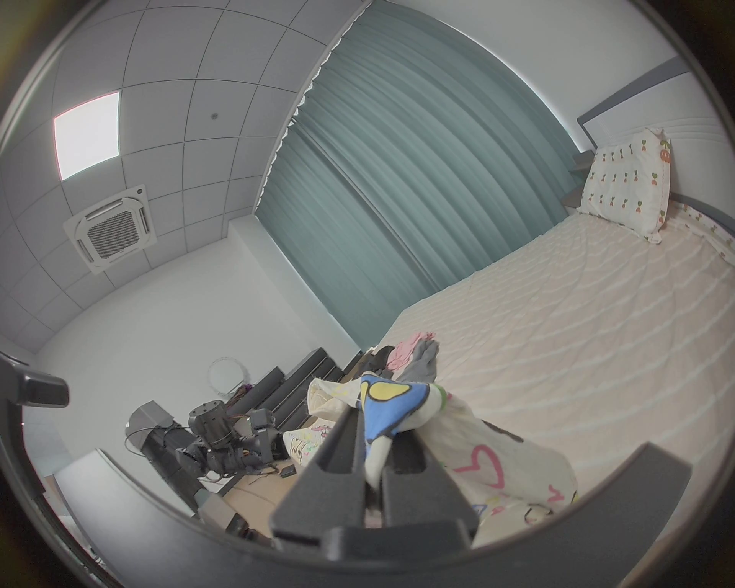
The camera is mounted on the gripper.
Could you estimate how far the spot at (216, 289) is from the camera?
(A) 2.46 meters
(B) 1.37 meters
A
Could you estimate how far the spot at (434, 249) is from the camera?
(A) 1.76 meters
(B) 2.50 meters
A
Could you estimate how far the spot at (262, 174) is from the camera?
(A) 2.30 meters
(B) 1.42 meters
A
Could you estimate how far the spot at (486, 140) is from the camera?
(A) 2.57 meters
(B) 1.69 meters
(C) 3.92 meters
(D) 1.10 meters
D
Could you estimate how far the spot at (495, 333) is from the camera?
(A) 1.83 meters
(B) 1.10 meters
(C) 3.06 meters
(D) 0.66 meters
D
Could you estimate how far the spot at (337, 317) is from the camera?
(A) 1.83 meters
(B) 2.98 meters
B
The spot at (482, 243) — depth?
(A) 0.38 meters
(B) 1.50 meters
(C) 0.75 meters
B
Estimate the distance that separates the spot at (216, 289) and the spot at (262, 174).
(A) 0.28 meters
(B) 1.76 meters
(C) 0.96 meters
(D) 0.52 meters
B
